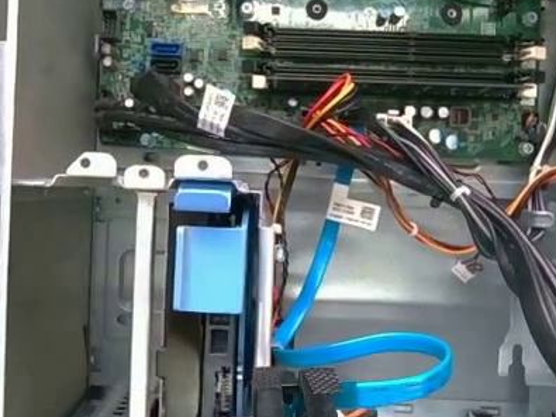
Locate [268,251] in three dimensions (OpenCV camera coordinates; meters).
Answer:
(-0.003, 0.014, 0.182)

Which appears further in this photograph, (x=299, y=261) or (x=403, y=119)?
(x=299, y=261)

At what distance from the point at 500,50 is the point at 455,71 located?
0.028 m

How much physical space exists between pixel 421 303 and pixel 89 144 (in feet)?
0.682

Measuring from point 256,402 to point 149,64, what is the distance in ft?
0.704

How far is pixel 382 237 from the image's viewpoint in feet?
1.082

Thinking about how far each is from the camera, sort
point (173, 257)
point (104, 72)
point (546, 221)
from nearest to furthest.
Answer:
1. point (173, 257)
2. point (546, 221)
3. point (104, 72)

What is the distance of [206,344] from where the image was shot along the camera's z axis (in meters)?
0.177

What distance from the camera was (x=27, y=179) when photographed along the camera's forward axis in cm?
17.4

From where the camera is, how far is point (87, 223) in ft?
1.020

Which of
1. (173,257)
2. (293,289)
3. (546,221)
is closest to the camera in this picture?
(173,257)

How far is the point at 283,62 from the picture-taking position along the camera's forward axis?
30.3 cm

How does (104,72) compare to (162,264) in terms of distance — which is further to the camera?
(104,72)

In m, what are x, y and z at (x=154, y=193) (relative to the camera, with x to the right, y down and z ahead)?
(-0.038, -0.005, 0.172)

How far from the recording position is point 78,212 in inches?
11.44

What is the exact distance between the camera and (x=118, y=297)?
0.325m

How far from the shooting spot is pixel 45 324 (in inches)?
9.41

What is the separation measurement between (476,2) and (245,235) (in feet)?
0.716

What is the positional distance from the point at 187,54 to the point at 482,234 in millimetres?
179

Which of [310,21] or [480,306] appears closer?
[310,21]

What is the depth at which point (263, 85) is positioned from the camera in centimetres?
28.6

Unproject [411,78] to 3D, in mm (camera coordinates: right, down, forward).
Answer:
(72, -70, 301)

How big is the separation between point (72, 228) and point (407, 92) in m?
0.188
